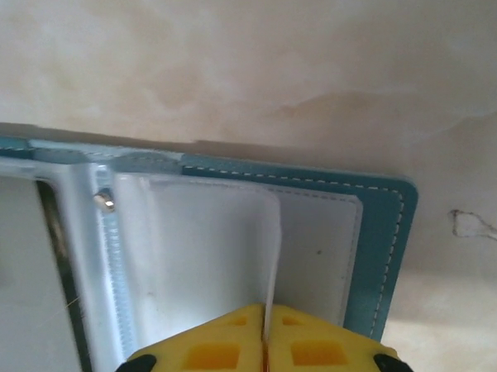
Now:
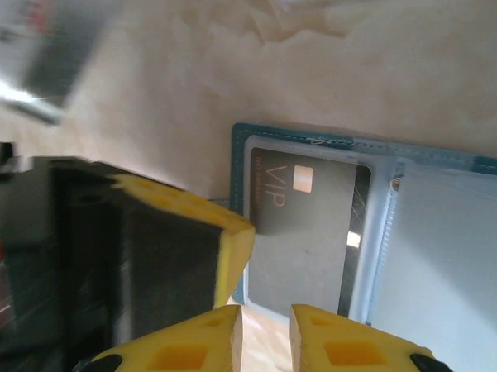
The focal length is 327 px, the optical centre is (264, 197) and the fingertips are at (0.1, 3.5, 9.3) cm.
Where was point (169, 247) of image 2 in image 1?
out of view
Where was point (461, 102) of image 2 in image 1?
[148, 82]
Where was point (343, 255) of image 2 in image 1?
[64, 303]
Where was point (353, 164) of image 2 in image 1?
[28, 179]
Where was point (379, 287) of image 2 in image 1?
[131, 327]
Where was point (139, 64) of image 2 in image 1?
out of view
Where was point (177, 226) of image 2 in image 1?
out of view
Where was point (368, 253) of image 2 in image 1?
[94, 296]
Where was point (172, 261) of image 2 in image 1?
out of view
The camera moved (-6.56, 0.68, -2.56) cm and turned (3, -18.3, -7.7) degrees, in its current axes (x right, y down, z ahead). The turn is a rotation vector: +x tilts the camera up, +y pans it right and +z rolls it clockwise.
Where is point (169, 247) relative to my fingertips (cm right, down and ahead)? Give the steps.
Match in image 1: out of view, so can't triangulate
Depth by eye ~ 10.3 cm
Right of the camera = (x - centre x) * depth / focal length = (169 - 264) * 10.3 / 327 = -3.0 cm
Down from the camera = (y - centre y) * depth / focal length = (247 - 197) * 10.3 / 327 = 1.6 cm
Offset = (right, down, depth) - fingertips = (-3.0, 1.6, 10.3) - (0.1, 3.5, 9.3) = (-3.1, -1.9, 1.0) cm
Between the fingers? no
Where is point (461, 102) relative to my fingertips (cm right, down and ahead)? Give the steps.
Match in image 1: (148, 82)
Lens distortion: small
Corrected for the turn = (148, 82) rotated by (-3, 18.3, 7.7) degrees = (272, 100)
Parallax in x = 272 - 461 = -189 px
Pixels from centre = 272 - 264 = 8 px
Depth = (focal length * move right - pixels from centre * move ahead) / parallax = (327 * (-6.56) - 8 * (-2.56)) / (-189) = (-2145.12 - (-20.48)) / (-189) = -2124.64 / (-189) = 11.2 cm
Right of the camera = (x - centre x) * depth / focal length = (461 - 264) * 11.2 / 327 = 6.7 cm
Down from the camera = (y - centre y) * depth / focal length = (102 - 197) * 11.2 / 327 = -3.3 cm
Offset = (right, down, depth) - fingertips = (6.7, -3.3, 11.2) - (0.1, 3.5, 9.3) = (6.6, -6.8, 1.9) cm
Between the fingers? no
